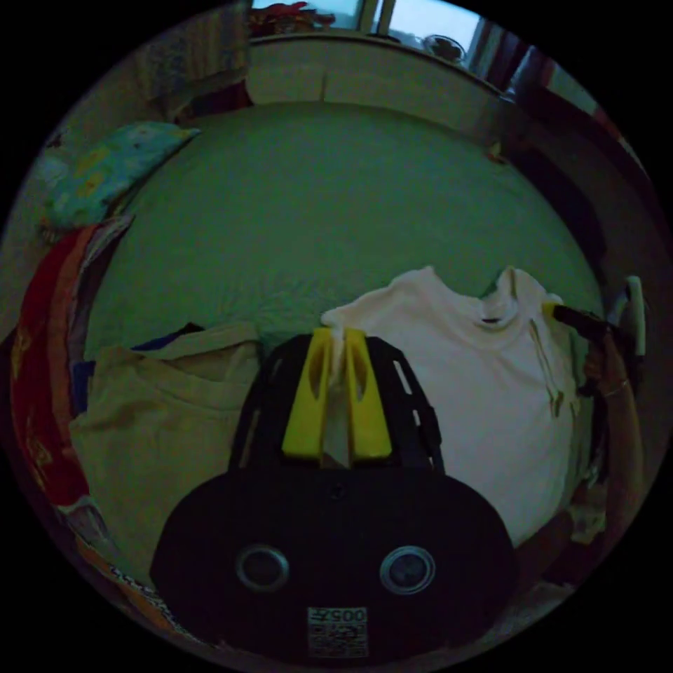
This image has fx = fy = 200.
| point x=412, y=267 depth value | 28 cm |
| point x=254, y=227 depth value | 27 cm |
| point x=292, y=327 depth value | 23 cm |
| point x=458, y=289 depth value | 28 cm |
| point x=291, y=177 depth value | 32 cm |
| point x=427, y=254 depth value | 29 cm |
